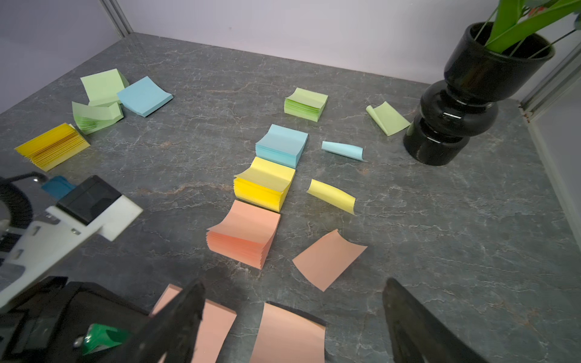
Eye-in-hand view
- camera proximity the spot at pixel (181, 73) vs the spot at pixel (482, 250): the spot at pixel (482, 250)
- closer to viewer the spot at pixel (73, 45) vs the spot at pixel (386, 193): the spot at pixel (386, 193)
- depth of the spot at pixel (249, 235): 28.4 cm
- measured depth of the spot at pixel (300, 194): 33.6 cm
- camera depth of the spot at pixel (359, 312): 24.7 cm
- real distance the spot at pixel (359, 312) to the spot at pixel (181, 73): 62.7 cm
